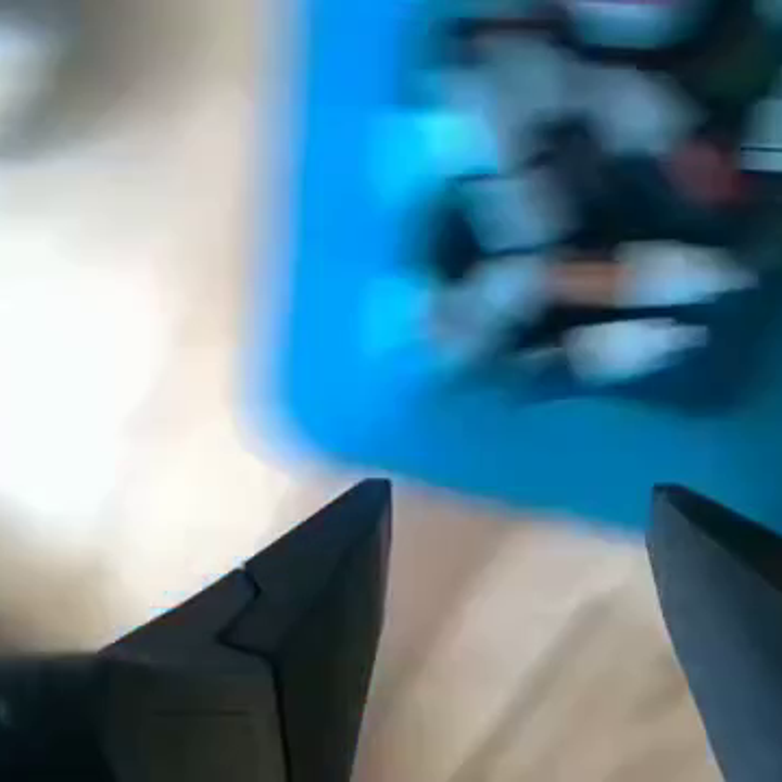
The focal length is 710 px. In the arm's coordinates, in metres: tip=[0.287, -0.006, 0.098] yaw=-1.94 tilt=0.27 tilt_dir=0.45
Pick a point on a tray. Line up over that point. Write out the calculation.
Tray: pixel (422, 413)
Going straight down, the gripper lands at: (565, 422)
Gap right in the picture ≈ -0.037 m
Gap up in the picture ≈ 0.002 m
Picture right, in the arm's axes = (cos(yaw), sin(yaw)) = (cos(-1.94), sin(-1.94)) = (-0.361, -0.933)
Picture up, in the arm's axes = (-sin(yaw), cos(yaw)) = (0.933, -0.361)
Move = gap right × picture right + gap up × picture up = -0.037 × (-0.361, -0.933) + 0.002 × (0.933, -0.361) = (0.015, 0.034) m
Target = tip + move = (0.287, -0.006) + (0.015, 0.034) = (0.302, 0.028) m
Distance to move = √(0.015² + 0.034²) = 0.037 m
Lined up already (within 0.02 m)? 0.037 ≥ 0.02, so no
